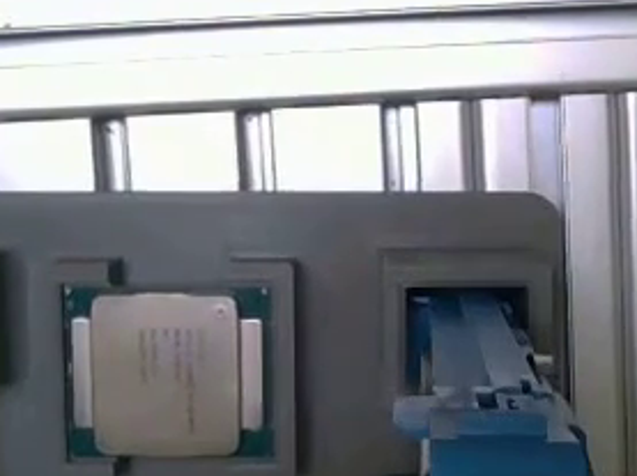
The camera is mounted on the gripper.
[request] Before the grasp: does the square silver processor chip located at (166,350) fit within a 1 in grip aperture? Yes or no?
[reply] no
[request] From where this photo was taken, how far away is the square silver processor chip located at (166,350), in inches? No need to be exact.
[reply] 9 in
